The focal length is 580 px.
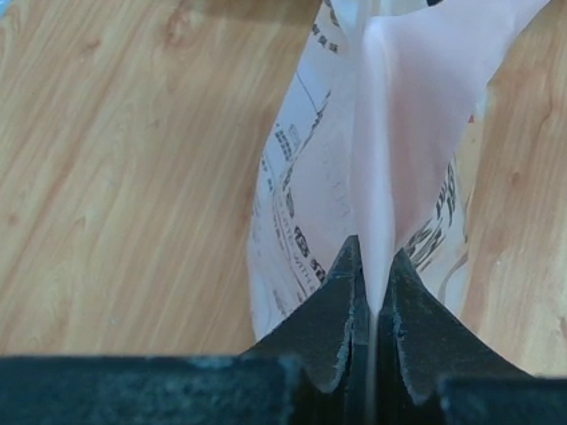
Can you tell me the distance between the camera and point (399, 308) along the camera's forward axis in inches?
3.82

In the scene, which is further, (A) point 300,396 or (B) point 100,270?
(B) point 100,270

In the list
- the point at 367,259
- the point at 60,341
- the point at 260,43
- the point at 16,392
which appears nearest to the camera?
the point at 16,392

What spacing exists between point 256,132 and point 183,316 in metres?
0.142

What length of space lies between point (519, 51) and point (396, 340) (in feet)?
1.323

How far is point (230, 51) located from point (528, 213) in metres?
0.263

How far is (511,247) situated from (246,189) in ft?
0.638

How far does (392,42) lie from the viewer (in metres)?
0.112

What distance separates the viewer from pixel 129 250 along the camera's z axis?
1.437 feet

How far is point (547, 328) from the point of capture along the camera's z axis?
1.196 ft

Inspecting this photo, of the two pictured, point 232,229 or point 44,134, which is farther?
point 44,134

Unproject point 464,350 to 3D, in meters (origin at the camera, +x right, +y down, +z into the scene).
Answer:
(0.025, 0.019, 0.079)

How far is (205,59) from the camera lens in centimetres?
47.1

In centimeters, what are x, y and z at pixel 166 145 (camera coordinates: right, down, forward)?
(-8.6, -5.2, 45.6)

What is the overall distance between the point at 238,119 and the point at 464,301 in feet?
0.706

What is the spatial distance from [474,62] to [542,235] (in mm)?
313

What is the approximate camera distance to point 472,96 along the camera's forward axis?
4.14 inches

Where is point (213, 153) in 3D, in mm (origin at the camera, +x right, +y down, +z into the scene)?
(-51, -45, 447)

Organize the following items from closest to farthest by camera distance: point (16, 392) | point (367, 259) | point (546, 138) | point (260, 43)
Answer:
point (16, 392) → point (367, 259) → point (546, 138) → point (260, 43)

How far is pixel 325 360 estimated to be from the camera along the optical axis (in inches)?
3.01

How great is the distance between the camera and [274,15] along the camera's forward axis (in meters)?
0.471

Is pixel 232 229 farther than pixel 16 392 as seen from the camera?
Yes

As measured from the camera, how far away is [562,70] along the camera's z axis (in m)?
0.410
